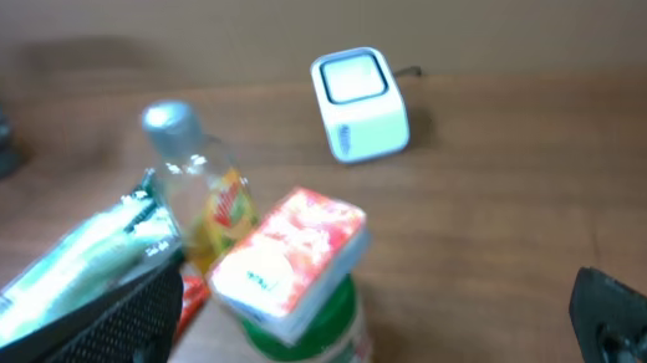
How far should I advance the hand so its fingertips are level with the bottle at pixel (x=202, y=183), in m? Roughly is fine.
About 0.15 metres, forward only.
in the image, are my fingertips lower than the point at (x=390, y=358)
No.
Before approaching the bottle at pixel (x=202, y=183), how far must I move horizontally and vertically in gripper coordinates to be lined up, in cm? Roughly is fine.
Move the gripper 11 centimetres left and 6 centimetres down.
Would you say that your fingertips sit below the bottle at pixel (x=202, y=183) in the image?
Yes.
